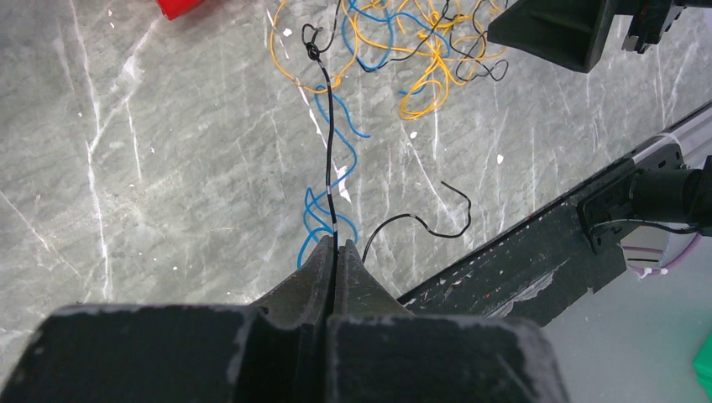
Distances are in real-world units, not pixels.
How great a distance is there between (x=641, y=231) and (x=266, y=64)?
0.50m

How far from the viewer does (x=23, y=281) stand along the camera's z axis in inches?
9.47

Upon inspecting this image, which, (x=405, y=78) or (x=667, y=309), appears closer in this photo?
(x=405, y=78)

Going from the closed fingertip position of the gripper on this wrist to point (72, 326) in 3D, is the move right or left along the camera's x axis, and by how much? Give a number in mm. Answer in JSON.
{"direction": "left", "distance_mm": 20}

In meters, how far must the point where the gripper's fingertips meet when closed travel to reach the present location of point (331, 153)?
0.18

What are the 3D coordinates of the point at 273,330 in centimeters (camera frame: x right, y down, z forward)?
(-0.9, 1.4, 4.1)

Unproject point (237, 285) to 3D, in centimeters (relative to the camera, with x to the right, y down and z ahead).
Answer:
(-9.5, 6.5, 29.1)

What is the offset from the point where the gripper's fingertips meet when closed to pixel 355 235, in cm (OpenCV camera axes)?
(0.7, 1.1, 17.7)

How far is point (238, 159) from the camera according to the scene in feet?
0.95

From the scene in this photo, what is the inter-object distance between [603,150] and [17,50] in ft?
1.86

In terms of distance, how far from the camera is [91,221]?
0.25 meters

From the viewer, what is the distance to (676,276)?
49.5 cm

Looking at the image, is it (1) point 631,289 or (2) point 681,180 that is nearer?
(2) point 681,180

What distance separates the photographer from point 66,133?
0.810 ft

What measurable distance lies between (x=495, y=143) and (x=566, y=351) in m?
0.26

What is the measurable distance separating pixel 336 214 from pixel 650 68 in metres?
0.47

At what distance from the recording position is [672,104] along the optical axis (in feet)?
1.60

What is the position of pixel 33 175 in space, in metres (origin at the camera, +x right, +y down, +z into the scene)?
(-0.216, -0.019, 0.241)

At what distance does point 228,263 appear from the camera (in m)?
0.29

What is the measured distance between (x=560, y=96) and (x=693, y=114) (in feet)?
0.87

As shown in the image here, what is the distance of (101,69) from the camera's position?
253mm

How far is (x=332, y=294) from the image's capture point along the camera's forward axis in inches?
3.64

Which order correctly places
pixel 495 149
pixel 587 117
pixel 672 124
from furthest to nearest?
1. pixel 672 124
2. pixel 587 117
3. pixel 495 149

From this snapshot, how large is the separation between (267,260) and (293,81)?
0.15 m

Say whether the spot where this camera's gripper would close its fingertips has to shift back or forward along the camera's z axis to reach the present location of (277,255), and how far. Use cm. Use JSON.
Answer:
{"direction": "forward", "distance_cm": 15.2}

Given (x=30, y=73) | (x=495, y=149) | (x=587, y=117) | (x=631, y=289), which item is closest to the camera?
(x=30, y=73)
